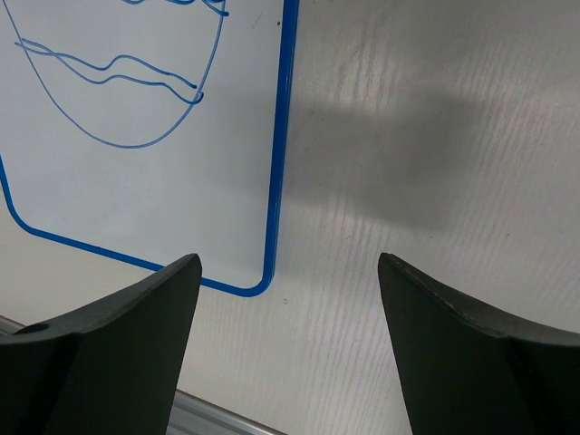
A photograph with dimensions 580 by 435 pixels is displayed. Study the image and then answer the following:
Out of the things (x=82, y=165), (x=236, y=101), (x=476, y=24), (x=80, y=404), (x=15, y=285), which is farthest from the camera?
(x=15, y=285)

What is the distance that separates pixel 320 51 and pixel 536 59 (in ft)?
0.282

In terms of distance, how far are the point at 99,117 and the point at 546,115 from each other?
0.227m

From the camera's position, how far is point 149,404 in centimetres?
9.9

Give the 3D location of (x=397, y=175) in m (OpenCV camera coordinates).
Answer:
(0.051, -0.022, 0.168)

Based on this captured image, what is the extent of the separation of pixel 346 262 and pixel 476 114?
0.095m

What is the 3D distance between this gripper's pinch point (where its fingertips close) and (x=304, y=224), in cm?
4.8

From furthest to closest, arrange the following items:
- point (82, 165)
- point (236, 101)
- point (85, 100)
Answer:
point (82, 165)
point (85, 100)
point (236, 101)

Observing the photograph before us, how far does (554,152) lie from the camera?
14.6 cm

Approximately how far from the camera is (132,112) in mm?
198

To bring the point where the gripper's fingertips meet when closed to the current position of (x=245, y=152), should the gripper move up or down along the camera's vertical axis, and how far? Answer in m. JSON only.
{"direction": "up", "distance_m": 0.054}

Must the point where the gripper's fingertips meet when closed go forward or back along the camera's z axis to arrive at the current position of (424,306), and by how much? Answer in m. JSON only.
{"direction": "back", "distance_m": 0.049}

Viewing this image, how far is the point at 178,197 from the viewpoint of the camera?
211mm

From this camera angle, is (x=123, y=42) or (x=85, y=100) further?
(x=85, y=100)

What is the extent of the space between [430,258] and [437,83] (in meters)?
0.083

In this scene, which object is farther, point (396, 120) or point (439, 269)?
point (439, 269)

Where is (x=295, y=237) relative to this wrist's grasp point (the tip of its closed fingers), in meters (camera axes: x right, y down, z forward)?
(0.004, -0.009, 0.049)

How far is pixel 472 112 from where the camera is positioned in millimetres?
149

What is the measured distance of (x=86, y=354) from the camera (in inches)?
2.74

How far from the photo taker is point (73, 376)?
65mm

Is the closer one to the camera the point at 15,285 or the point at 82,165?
the point at 82,165

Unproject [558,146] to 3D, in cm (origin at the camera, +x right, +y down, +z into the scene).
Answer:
(11.0, -3.1, 14.4)

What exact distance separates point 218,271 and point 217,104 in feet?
0.334

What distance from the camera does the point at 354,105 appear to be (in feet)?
0.533

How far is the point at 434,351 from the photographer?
0.093 metres

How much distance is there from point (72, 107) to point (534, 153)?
0.805 ft

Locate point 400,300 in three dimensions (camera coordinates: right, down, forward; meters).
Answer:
(0.038, 0.027, 0.122)
